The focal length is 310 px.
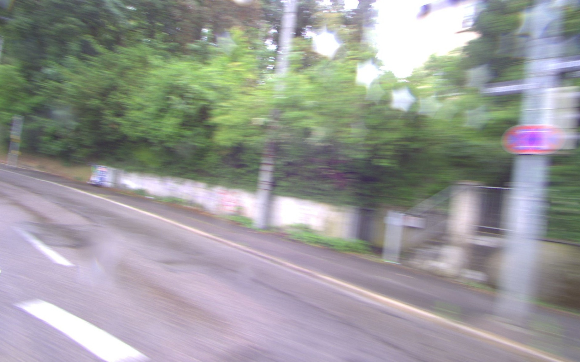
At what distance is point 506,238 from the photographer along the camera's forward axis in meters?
5.92

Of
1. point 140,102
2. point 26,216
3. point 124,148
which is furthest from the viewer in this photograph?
point 124,148

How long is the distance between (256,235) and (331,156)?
3060 millimetres

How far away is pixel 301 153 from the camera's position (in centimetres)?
911

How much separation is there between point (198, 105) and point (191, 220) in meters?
4.44

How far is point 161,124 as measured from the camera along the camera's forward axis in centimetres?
1255

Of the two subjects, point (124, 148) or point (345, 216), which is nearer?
point (345, 216)

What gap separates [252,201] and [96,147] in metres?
15.5

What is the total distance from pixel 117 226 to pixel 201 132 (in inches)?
225

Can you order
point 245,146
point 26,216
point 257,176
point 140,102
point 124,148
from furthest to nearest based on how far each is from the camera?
point 124,148, point 140,102, point 257,176, point 245,146, point 26,216

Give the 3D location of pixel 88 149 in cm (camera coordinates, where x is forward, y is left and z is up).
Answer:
(1989, 1278, 191)

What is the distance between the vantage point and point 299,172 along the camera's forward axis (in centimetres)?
942

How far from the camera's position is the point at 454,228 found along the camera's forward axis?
6.57 meters

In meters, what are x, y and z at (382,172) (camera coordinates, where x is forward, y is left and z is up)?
(9.10, -2.71, 0.23)

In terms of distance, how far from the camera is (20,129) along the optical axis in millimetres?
21298

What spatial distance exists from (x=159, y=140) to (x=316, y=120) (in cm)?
739

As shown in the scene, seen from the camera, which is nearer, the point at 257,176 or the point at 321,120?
the point at 321,120

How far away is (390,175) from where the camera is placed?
883cm

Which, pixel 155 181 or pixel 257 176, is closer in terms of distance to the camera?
pixel 257 176

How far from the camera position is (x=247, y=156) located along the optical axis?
41.1 feet

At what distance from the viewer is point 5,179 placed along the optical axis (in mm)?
14776

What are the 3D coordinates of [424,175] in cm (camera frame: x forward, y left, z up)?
(831, -361, 13)

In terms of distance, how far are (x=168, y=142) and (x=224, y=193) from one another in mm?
2922
